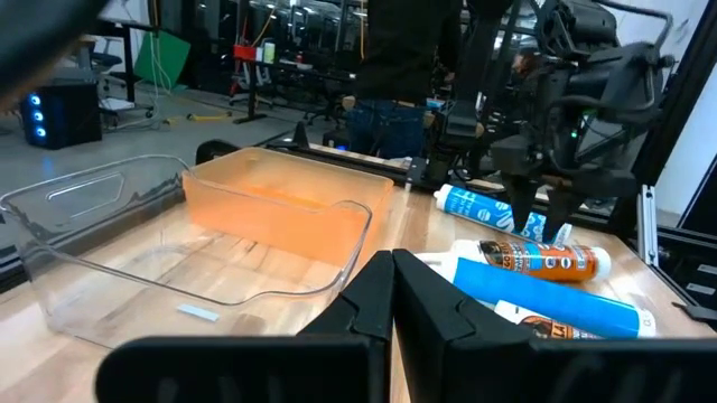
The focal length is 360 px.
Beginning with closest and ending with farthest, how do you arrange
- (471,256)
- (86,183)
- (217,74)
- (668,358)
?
(668,358)
(86,183)
(471,256)
(217,74)

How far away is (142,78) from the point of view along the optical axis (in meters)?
4.511

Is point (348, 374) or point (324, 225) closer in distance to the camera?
point (348, 374)

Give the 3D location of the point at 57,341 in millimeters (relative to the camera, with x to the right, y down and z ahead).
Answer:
(-239, 108, 282)

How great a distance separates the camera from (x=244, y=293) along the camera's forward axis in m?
0.372

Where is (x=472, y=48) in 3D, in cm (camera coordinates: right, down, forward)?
(19.3, -27.2, 62.7)

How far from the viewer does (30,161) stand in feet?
8.505

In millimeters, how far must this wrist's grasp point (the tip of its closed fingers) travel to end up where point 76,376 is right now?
283

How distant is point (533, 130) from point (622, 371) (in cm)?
44.1

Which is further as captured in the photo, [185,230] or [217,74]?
[217,74]

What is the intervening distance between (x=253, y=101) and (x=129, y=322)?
200.73 inches

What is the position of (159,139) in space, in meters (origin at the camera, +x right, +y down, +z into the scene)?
(-1.944, -0.633, 3.478)

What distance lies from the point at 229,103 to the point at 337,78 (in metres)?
1.661

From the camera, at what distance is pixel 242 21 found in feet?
14.715

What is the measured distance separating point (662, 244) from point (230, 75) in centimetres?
527.7

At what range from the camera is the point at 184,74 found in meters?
5.039

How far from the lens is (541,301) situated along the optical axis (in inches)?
15.21

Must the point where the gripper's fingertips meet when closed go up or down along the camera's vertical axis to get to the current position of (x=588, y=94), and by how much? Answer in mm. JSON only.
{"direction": "up", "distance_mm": 133}

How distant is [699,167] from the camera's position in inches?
113.79

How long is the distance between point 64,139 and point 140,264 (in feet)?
11.050

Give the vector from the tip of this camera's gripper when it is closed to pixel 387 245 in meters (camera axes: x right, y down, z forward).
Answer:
(0.026, 0.038, 0.403)

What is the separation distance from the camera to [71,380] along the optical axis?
25.6cm

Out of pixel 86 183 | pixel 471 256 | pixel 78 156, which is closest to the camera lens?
pixel 86 183

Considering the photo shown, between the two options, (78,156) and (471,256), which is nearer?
(471,256)

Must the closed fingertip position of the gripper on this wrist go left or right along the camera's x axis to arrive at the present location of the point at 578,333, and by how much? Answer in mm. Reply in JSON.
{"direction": "right", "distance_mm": 190}

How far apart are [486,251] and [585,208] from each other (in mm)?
443

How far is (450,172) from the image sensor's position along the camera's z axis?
74.7 cm
